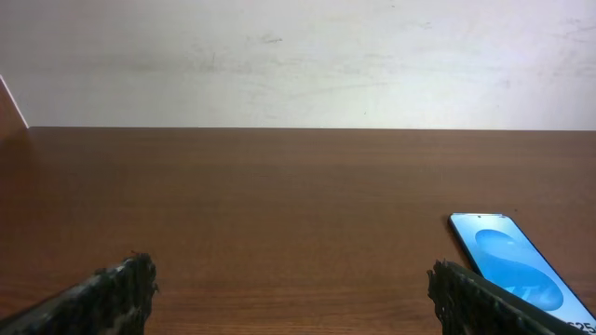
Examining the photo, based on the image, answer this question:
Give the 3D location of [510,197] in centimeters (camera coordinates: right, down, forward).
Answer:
(29.7, 4.2, 41.9)

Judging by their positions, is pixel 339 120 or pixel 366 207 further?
pixel 339 120

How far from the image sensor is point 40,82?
58.6 centimetres

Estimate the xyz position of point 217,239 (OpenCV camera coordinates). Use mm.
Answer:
(-92, 82, 345)

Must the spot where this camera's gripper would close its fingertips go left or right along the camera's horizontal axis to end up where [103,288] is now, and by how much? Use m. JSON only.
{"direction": "left", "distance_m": 0.046}

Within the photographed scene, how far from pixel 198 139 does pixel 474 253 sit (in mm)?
479

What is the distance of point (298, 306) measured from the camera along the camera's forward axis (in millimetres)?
272

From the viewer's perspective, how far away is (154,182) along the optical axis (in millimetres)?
447

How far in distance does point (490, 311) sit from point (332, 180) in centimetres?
38.5

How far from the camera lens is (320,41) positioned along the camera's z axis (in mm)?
544

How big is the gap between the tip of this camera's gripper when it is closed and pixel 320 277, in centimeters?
22.0

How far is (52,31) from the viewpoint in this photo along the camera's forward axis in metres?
0.54

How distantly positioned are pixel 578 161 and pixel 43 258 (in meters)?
0.78

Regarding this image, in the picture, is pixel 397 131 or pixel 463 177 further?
pixel 397 131

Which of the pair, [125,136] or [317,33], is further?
[125,136]

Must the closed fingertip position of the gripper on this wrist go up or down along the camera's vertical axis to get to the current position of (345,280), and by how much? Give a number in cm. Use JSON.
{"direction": "down", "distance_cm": 7.7}

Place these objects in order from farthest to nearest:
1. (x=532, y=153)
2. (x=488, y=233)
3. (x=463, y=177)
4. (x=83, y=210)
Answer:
(x=532, y=153), (x=463, y=177), (x=83, y=210), (x=488, y=233)

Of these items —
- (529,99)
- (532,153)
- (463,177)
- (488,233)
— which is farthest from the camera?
(529,99)

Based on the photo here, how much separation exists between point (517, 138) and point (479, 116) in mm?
82

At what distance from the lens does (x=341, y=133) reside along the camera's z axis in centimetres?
60.1

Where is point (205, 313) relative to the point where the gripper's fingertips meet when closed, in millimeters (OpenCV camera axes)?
(-81, 94, 170)

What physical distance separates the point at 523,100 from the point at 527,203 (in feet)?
0.96

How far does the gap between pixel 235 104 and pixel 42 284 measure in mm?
415

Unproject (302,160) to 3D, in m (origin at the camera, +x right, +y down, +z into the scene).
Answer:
(0.007, -0.013, 0.509)

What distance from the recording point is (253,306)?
0.892ft

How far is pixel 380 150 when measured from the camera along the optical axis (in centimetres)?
54.2

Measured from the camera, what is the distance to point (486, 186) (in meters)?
0.44
